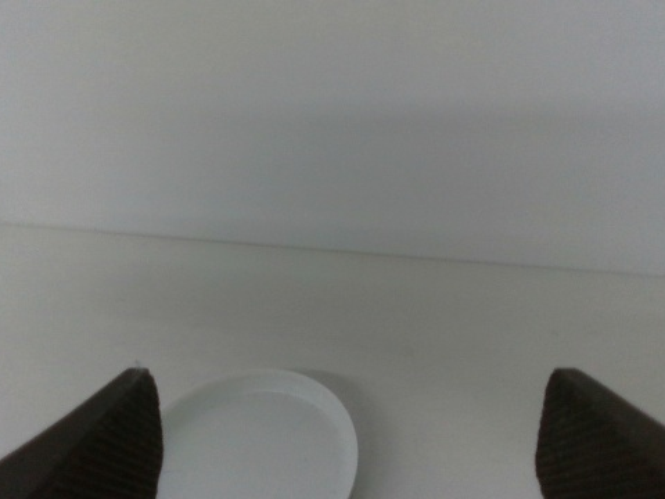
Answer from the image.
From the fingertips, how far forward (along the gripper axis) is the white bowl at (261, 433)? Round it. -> 0.33m
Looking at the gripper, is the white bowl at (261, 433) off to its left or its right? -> Left
